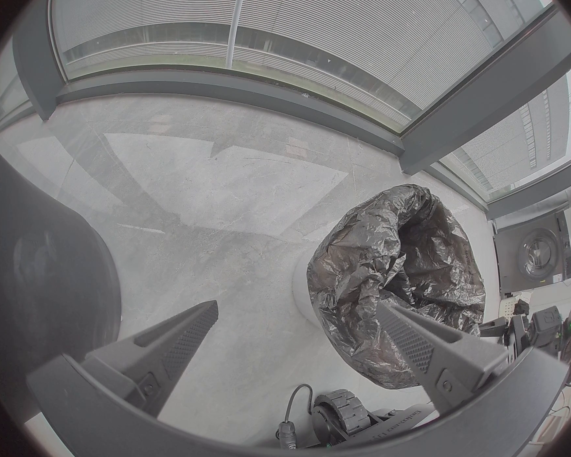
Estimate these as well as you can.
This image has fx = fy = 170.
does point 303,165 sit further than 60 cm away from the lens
No.
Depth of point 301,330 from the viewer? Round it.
Approximately 31 cm.
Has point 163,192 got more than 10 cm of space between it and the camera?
Yes.
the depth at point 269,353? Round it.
Approximately 29 cm.
